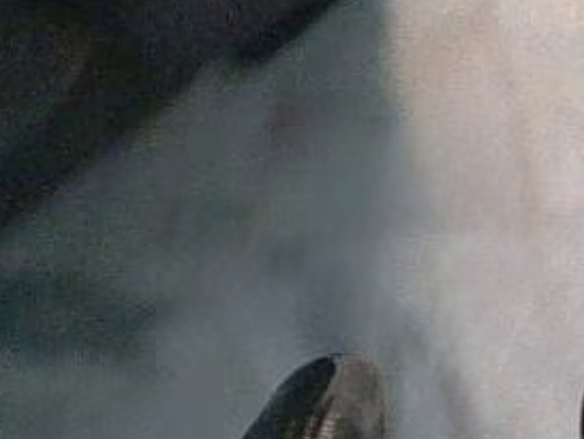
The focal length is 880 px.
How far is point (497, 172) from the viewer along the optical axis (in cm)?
63.1

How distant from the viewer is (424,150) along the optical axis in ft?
2.13

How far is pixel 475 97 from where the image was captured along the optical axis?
64.1 centimetres

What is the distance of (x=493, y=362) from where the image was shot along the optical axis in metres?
0.62

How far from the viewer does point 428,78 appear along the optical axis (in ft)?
2.14

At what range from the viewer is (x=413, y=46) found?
0.66 m

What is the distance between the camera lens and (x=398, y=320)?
642 millimetres

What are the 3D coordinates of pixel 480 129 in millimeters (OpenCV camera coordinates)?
(138, -66, 638)

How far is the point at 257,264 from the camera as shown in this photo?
2.233 feet

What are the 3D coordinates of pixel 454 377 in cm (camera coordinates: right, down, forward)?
(11.9, 11.6, 62.5)

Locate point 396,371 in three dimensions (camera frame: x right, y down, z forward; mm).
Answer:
(78, 113, 638)

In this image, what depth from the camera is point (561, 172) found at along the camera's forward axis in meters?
0.62
